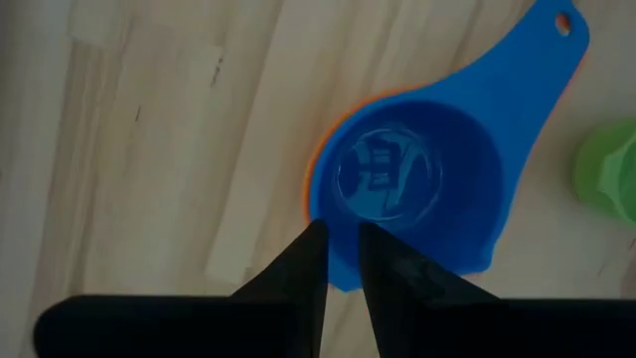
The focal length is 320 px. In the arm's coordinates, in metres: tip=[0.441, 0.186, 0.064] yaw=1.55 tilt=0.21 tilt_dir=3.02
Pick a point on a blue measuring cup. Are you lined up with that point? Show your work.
Blue measuring cup: pixel (415, 168)
Spot straight below the gripper: (338, 205)
Gap right in the image: about 0.041 m
Gap up in the image: about 0.018 m
Image right, in the arm's axes = (cos(yaw), sin(yaw)) = (cos(1.55), sin(1.55)) = (0.021, 1.000)
Image up, in the arm's axes = (-sin(yaw), cos(yaw)) = (-1.000, 0.021)
Move = gap right * image right + gap up * image up = 0.041 * (0.021, 1.000) + 0.018 * (-1.000, 0.021) = (-0.017, 0.041) m
Goal = tip + move = (0.441, 0.186) + (-0.017, 0.041) = (0.424, 0.227) m
Distance to move = sqrt((-0.017)^2 + 0.041^2) = 0.044 m
Lined up (within 0.02 m)? 0.044 >= 0.02, so no
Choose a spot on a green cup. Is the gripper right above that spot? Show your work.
Green cup: pixel (606, 155)
Spot straight below the gripper: (338, 205)
Gap right in the image: about 0.130 m
Gap up in the image: about 0.025 m
Image right, in the arm's axes = (cos(yaw), sin(yaw)) = (cos(1.55), sin(1.55)) = (0.021, 1.000)
Image up, in the arm's axes = (-sin(yaw), cos(yaw)) = (-1.000, 0.021)
Move = gap right * image right + gap up * image up = 0.130 * (0.021, 1.000) + 0.025 * (-1.000, 0.021) = (-0.022, 0.131) m
Goal = tip + move = (0.441, 0.186) + (-0.022, 0.131) = (0.419, 0.317) m
Distance to move = sqrt((-0.022)^2 + 0.131^2) = 0.133 m
Lined up (within 0.02 m)? 0.133 >= 0.02, so no
